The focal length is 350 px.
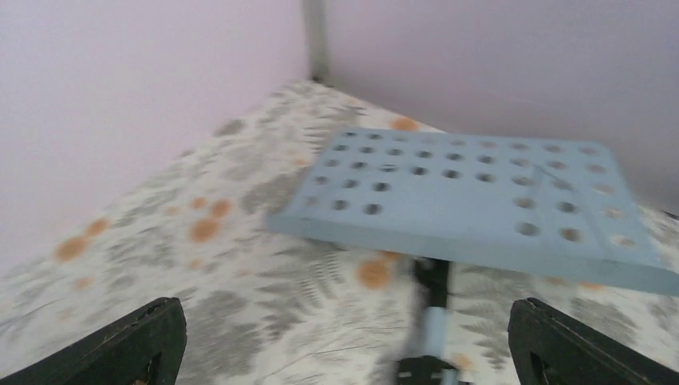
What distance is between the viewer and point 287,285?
1.361 feet

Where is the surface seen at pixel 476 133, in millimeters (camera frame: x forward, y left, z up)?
(619, -242, 104)

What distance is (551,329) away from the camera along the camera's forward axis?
7.5cm

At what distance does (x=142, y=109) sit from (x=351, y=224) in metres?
0.35

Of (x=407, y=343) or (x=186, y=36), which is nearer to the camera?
(x=407, y=343)

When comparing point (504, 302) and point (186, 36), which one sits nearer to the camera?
point (504, 302)

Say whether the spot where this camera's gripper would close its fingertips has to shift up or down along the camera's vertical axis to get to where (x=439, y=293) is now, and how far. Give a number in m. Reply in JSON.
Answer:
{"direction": "down", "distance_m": 0.074}

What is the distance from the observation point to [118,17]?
1.398 ft

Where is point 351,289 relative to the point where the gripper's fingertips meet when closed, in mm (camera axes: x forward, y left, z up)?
(312, -11, -80)

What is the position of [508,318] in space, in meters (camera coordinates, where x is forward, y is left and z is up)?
(0.374, -0.183, -0.137)

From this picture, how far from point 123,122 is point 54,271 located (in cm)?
21.5

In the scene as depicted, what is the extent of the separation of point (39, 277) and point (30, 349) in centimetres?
9.9

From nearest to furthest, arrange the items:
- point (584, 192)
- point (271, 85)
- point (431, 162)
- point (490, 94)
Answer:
1. point (584, 192)
2. point (431, 162)
3. point (490, 94)
4. point (271, 85)

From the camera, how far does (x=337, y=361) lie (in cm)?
35.5

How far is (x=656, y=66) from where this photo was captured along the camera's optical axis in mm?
413

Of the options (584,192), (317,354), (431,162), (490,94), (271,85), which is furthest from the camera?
(271,85)

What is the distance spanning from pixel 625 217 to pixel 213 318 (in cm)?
45.2

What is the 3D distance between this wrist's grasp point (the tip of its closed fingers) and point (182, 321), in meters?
0.05

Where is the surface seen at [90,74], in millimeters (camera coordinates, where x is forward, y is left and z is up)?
(427, 313, 146)

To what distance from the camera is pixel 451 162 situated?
0.48m

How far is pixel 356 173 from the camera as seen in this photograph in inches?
19.19

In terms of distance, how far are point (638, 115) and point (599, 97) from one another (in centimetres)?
5.2

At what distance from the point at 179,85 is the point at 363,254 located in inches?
14.92

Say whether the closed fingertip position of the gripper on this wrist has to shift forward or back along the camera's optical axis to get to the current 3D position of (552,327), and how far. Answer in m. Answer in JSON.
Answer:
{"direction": "back", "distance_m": 0.019}

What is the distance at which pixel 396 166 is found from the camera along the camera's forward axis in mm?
492

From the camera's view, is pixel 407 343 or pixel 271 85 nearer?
pixel 407 343

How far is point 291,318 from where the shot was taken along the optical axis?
389 mm
